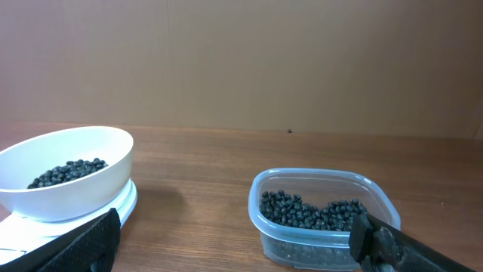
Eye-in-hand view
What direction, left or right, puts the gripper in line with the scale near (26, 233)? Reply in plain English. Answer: Looks like left.
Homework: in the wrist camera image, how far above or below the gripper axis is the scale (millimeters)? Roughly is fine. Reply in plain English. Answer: Moving 156 millimeters down aligns it.
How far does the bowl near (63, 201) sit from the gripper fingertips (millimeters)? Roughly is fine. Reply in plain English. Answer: I'd put it at 261 millimeters.
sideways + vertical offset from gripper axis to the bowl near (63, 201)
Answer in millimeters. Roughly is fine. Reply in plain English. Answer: Move the gripper 194 millimeters left and 105 millimeters down.
